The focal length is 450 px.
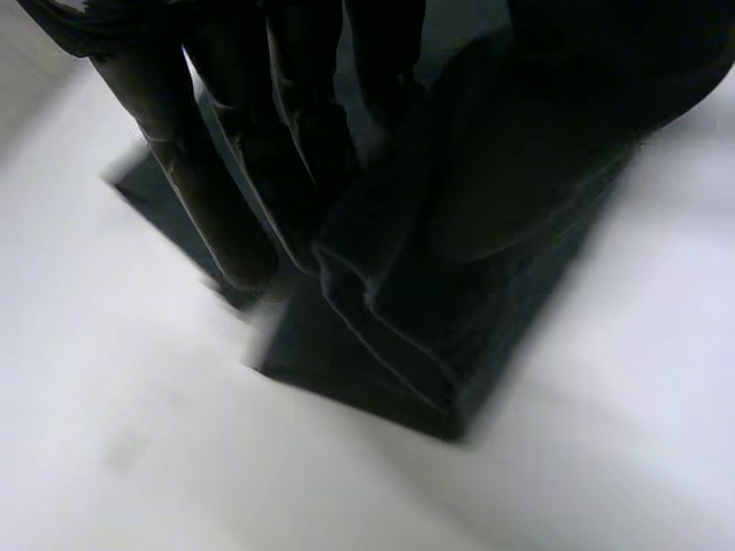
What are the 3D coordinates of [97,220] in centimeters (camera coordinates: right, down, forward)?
(-28.1, -6.0, 46.3)

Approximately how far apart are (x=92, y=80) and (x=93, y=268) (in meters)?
0.391

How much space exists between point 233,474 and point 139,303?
17.7cm

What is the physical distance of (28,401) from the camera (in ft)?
1.244

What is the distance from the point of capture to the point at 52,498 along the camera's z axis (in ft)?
1.053

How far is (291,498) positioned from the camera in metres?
0.253

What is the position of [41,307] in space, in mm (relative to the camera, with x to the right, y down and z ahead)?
(-316, 27, 432)

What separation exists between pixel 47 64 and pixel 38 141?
0.124m

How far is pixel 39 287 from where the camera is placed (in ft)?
1.476

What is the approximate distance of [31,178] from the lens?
1.903 ft

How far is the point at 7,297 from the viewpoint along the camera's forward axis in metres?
0.466

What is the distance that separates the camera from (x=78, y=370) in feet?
1.212

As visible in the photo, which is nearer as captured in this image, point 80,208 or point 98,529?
point 98,529

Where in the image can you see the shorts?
[396, 362]

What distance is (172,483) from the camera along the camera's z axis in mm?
287

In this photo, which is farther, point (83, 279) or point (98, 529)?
point (83, 279)

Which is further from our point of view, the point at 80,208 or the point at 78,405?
the point at 80,208

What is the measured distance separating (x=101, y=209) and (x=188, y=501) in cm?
33.2
